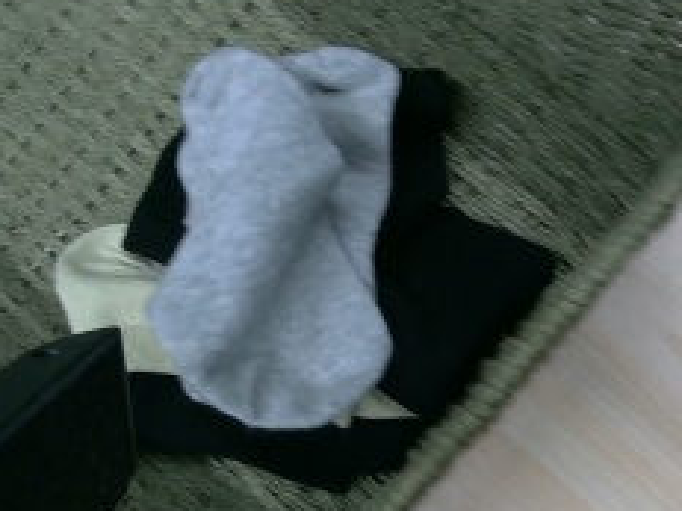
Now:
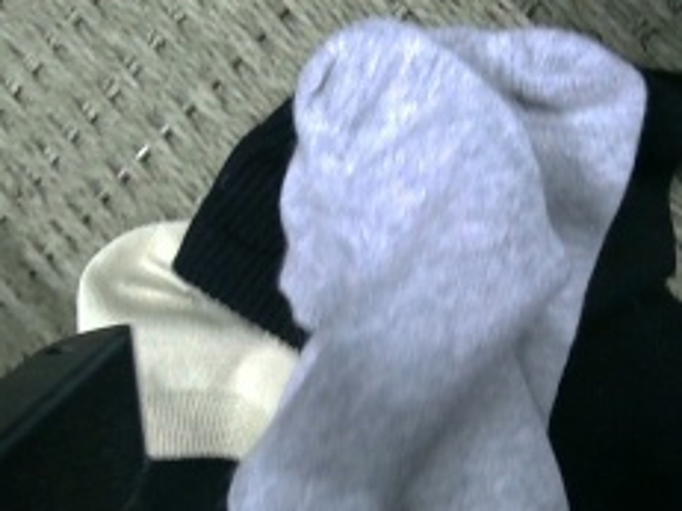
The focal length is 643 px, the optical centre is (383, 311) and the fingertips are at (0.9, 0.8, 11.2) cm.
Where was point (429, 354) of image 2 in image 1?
[254, 207]
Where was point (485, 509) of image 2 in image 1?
[333, 346]
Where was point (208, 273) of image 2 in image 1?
[145, 242]
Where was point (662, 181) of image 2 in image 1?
[433, 134]
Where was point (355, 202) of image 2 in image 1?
[215, 145]
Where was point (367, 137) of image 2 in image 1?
[219, 110]
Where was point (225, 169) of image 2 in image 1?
[153, 176]
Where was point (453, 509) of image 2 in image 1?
[310, 348]
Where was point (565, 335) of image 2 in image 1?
[371, 227]
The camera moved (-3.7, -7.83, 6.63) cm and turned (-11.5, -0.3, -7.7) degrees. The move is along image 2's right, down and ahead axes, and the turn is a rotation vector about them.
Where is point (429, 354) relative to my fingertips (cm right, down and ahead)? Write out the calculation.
In image 1: (254, 207)
Lens distortion: small
With the camera's turn undone = (254, 207) rotated by (11.5, 0.3, 7.7) degrees = (275, 51)
Parallax in y = 51 - 354 = -303 px
Pixels from centre = 51 - 311 = -260 px
Depth = (focal length * move down - pixels from centre * move ahead) / parallax = (643 * (-7.83) - (-260) * 6.63) / (-303) = (-5034.69 - (-1723.8)) / (-303) = -3310.89 / (-303) = 10.9 cm
Right of the camera = (x - centre x) * depth / focal length = (429 - 383) * 10.9 / 643 = 0.8 cm
Down from the camera = (y - centre y) * depth / focal length = (354 - 311) * 10.9 / 643 = 0.7 cm
Offset = (right, down, depth) - fingertips = (0.8, 0.7, 10.9) - (0.9, 0.8, 11.2) = (-0.1, -0.1, -0.3) cm
Between the fingers? yes
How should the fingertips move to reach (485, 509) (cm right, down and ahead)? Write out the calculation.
In image 1: (333, 346)
Lens distortion: small
With the camera's turn undone = (333, 346) rotated by (11.5, 0.3, 7.7) degrees = (340, 210)
Parallax in y = 210 - 509 = -299 px
Pixels from centre = 210 - 311 = -101 px
Depth = (focal length * move down - pixels from centre * move ahead) / parallax = (643 * (-7.83) - (-101) * 6.63) / (-299) = (-5034.69 - (-669.63)) / (-299) = -4365.06 / (-299) = 14.6 cm
Right of the camera = (x - centre x) * depth / focal length = (485 - 383) * 14.6 / 643 = 2.3 cm
Down from the camera = (y - centre y) * depth / focal length = (509 - 311) * 14.6 / 643 = 4.5 cm
Offset = (right, down, depth) - fingertips = (2.3, 4.5, 14.6) - (0.9, 0.8, 11.2) = (1.4, 3.7, 3.4) cm
Between the fingers? no
